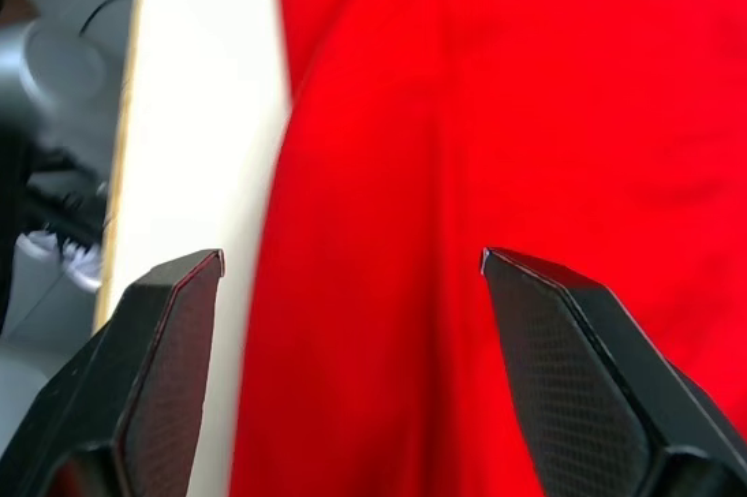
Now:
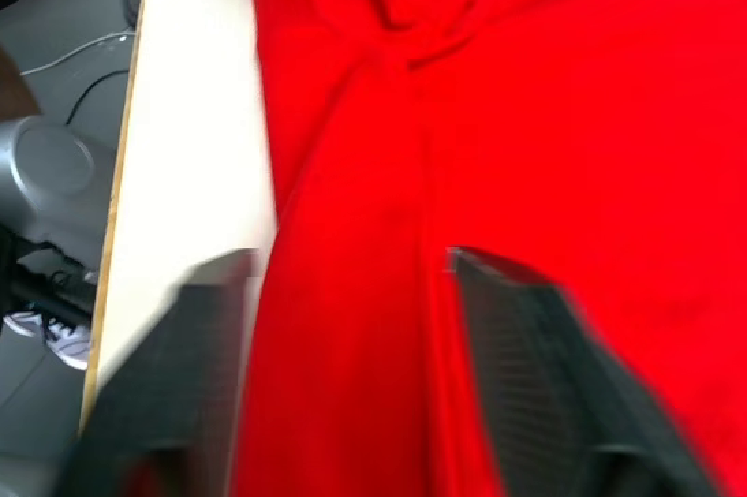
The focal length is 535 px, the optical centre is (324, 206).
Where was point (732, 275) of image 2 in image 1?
[741, 165]
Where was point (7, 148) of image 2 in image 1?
[17, 51]
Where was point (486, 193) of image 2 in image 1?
[499, 82]
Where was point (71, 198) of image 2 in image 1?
[83, 105]
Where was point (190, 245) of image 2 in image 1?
[202, 124]
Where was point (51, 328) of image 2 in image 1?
[66, 248]
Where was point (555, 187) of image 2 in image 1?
[568, 79]
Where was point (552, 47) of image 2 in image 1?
out of view
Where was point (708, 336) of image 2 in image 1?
[710, 221]
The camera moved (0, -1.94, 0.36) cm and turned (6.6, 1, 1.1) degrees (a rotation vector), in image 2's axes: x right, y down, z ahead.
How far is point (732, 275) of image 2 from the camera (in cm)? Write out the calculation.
Same point in image 1: (741, 165)
Lens distortion: too large to triangulate
Estimated depth ≈ 17.7 cm
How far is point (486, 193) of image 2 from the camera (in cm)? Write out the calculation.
Same point in image 1: (499, 82)
Lens distortion: small
Without the rotation = (499, 82) rotated by (-6.6, -1, -1.1) degrees = (484, 143)
Disparity in y = 143 - 193 = -50 px
Pixels from centre = 143 - 206 = -63 px
Depth = (focal length * move down - pixels from centre * move ahead) / disparity = (535 * (-1.94) - (-63) * 0.36) / (-50) = (-1037.9 - (-22.68)) / (-50) = -1015.22 / (-50) = 20.3 cm
